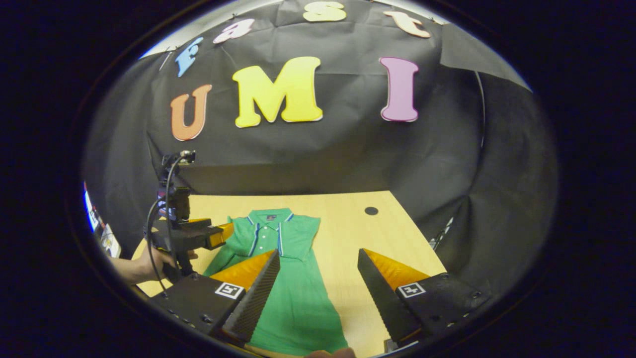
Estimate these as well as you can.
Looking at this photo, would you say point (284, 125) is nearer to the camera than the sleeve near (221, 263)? No.
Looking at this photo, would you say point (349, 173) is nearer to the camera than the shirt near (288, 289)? No.
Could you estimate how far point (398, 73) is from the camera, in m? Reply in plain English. Point (398, 73) appears at a camera distance of 0.409 m.
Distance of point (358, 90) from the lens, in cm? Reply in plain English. Point (358, 90) sits 46.6 cm from the camera.
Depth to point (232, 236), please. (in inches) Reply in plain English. The distance between the lens and point (232, 236) is 17.4 in.
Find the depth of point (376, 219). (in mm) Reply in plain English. Point (376, 219) is at a depth of 541 mm.
